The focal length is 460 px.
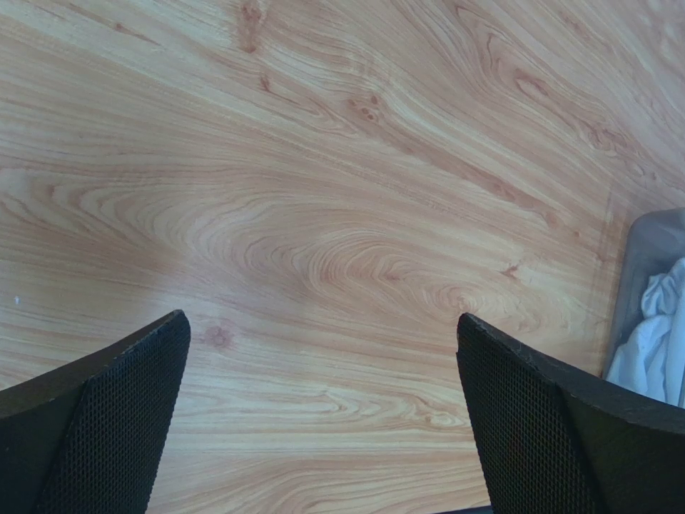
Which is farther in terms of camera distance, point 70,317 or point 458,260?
point 458,260

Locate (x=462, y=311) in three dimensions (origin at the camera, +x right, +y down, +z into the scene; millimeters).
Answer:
(94, 43, 367)

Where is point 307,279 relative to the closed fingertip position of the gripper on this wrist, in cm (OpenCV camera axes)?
(-1.4, -0.7, 13.2)

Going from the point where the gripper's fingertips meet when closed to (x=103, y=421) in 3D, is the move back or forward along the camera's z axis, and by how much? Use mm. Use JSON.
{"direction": "back", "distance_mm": 60}

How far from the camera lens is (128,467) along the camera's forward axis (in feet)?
0.327

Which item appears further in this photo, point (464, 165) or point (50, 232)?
point (464, 165)

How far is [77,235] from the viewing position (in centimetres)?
20.5

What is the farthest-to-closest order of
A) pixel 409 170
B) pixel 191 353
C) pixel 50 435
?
pixel 409 170 → pixel 191 353 → pixel 50 435

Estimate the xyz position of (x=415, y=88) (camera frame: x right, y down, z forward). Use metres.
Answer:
(0.050, -0.116, 0.323)

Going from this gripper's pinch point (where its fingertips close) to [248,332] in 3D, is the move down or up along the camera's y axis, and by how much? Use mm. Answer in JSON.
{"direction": "down", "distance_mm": 22}

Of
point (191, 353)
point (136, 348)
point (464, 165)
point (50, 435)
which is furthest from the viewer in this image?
point (464, 165)

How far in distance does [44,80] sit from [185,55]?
66 mm

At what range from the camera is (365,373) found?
0.313 metres

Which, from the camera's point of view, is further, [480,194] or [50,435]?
[480,194]

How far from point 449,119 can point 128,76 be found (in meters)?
0.222

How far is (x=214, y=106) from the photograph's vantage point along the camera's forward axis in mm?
239

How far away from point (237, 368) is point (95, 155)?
13.1 cm

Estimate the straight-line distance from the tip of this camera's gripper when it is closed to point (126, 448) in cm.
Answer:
6.8

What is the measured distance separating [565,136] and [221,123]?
0.337 metres

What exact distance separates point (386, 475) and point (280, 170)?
22.6 centimetres

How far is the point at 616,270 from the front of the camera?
51.9 cm

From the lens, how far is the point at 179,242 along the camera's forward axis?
233 millimetres

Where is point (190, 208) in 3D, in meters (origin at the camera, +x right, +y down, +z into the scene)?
(-0.078, -0.025, 0.235)

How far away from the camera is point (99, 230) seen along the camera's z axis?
210 mm

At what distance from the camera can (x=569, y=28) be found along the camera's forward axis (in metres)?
0.430

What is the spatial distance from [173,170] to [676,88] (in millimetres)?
622

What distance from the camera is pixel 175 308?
0.768 feet
